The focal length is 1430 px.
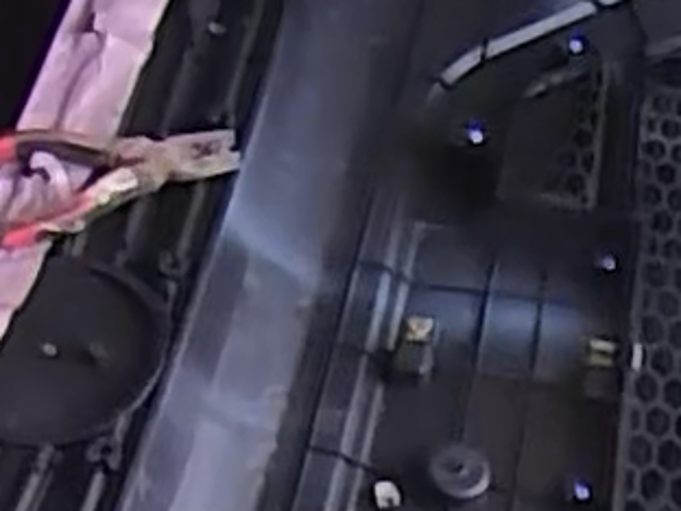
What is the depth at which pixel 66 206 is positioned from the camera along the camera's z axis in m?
0.910

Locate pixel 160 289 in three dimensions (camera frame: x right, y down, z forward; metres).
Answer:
(-0.112, 0.021, 0.888)

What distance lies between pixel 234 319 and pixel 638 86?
350 mm

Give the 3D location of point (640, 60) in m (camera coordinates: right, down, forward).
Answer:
(0.213, -0.140, 1.091)

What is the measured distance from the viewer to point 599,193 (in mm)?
996

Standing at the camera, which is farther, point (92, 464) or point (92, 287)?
point (92, 287)

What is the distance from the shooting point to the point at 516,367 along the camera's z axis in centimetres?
92.8

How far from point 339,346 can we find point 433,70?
0.877 ft

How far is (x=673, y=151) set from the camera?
1.018 meters

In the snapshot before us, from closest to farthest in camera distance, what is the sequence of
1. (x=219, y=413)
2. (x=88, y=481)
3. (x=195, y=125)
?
1. (x=88, y=481)
2. (x=219, y=413)
3. (x=195, y=125)

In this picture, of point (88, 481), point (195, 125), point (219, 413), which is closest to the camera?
point (88, 481)

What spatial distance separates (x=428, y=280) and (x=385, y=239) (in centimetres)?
4.2

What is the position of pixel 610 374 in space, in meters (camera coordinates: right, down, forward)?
(0.163, 0.074, 0.910)

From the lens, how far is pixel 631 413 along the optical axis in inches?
34.49

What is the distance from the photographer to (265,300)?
0.929 metres

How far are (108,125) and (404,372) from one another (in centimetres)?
26.6

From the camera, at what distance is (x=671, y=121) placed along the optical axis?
3.400 ft

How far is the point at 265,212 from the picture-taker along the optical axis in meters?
0.962

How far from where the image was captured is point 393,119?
3.486 ft

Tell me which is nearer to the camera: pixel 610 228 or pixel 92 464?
pixel 92 464

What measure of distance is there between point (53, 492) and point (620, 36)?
58.2 cm

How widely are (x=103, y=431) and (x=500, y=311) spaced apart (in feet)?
0.961
